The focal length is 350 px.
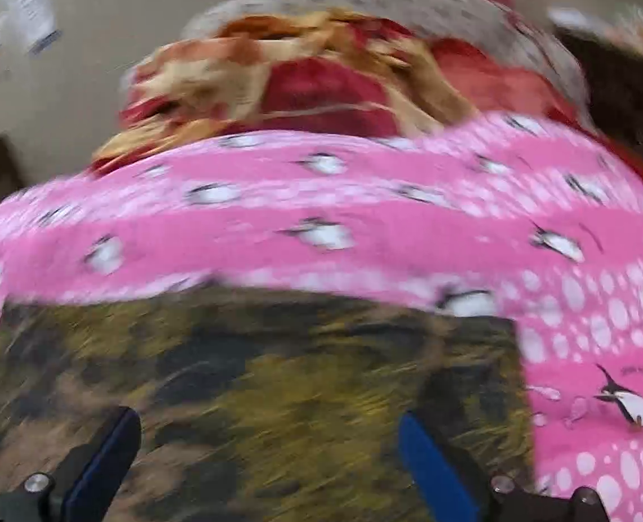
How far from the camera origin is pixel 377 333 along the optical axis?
189mm

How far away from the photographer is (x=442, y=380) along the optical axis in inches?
6.68

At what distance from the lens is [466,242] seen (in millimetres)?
232

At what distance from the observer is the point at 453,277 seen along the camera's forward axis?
221 mm

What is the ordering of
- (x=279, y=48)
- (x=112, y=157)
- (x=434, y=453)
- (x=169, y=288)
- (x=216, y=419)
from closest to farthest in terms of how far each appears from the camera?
(x=434, y=453), (x=216, y=419), (x=169, y=288), (x=112, y=157), (x=279, y=48)

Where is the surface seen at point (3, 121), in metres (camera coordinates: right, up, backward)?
(-1.473, 0.783, -1.036)

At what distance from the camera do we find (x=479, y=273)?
21.9cm

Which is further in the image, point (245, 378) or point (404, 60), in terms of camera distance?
point (404, 60)

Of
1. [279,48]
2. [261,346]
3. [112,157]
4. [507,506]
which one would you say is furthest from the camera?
[279,48]

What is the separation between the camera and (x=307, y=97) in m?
0.623

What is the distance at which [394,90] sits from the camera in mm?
623

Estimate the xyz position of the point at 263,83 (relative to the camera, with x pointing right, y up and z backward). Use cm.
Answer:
(-9.9, 35.6, -61.1)

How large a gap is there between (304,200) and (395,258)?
0.336 ft

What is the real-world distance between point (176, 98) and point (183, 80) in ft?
0.157

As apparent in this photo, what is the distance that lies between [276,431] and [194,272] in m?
0.127

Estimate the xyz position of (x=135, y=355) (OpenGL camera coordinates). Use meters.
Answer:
(-0.121, -0.059, -0.194)

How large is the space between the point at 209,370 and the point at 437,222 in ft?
0.619

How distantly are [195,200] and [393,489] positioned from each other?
10.67 inches

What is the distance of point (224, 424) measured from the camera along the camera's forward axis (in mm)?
162

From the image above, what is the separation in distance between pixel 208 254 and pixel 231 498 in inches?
6.49

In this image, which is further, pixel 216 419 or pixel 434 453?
pixel 216 419

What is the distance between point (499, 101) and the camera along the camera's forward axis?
0.622 meters

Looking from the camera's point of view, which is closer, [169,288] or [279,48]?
[169,288]
